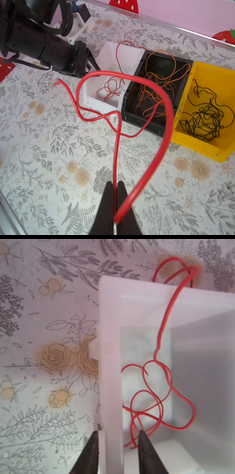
Operator: How far does the hand need to go straight ahead to be even with the white bin located at [209, 353], in millimetres? Answer in JSON.
Robot: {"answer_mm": 56}
Operator: left/right + up/down from the gripper's centerline to the white bin located at [209, 353]
[millimetres] Answer in JSON. Count left and up as positive.
Robot: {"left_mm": -90, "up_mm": 38}
